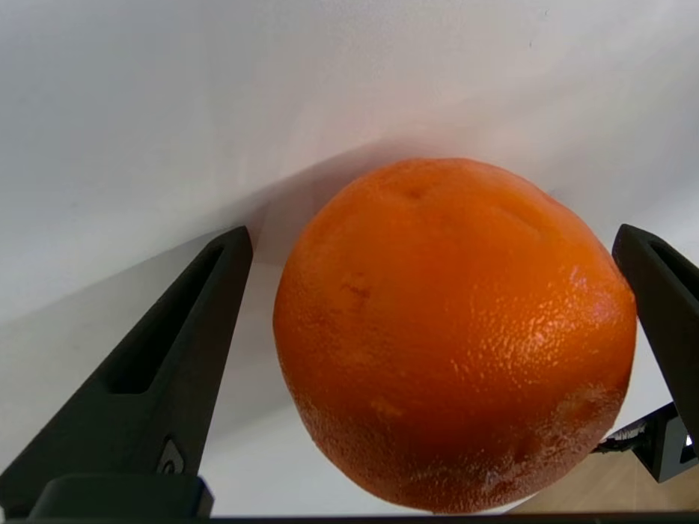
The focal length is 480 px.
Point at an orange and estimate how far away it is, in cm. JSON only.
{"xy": [453, 320], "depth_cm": 7.8}
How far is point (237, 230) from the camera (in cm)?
12.1
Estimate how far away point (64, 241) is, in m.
0.111
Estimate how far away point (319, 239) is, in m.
0.088
